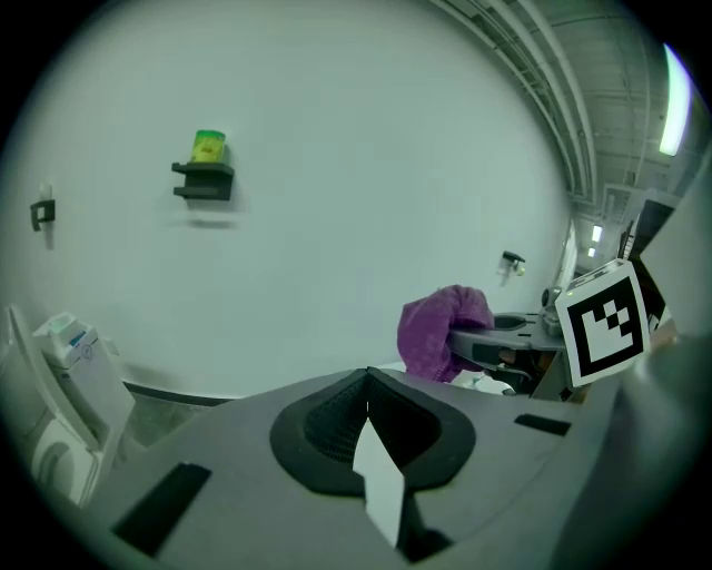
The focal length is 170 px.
Less than 30cm from the camera: is that where the cloth @ [435, 331] is? Answer in JSON.
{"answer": true}
What's the distance from my viewpoint to the surface at [497, 232]? (in centimetres) Answer in JSON.
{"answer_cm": 91.8}
hey which is further back, the surface at [346, 212] or the surface at [416, 228]
Answer in JSON.
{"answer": "surface at [416, 228]"}
I'd like the distance from the camera to the surface at [365, 277]. (in centimetres) Answer in JSON.
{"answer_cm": 68.1}
Compute the depth of the surface at [342, 334] in camera coordinates. (in centimetres) Answer in JSON.
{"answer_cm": 75.5}
Nearer to camera: the surface at [333, 219], or the surface at [495, 264]? Answer in JSON.
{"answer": "surface at [333, 219]"}
What's the 3D distance the surface at [365, 277] to the surface at [346, 212]? (in centimetres) Answer in JSON.
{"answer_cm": 26.7}
